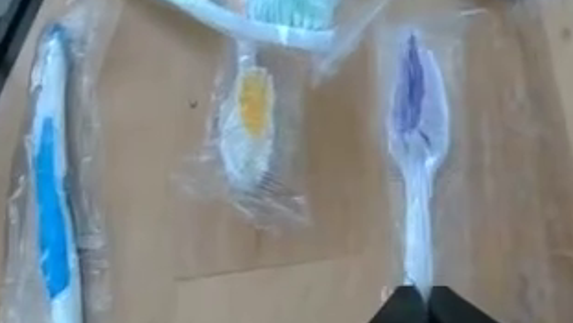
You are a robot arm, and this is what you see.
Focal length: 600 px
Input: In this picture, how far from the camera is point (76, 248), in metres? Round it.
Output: 0.16 metres.
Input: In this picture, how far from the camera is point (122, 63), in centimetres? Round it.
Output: Roughly 21 centimetres.
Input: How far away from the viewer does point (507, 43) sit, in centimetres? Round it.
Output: 15 centimetres.
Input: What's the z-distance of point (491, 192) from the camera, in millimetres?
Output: 125 millimetres, roughly.
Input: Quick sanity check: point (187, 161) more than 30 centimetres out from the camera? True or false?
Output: false
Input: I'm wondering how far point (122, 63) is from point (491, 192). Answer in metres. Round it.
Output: 0.14 metres or so.
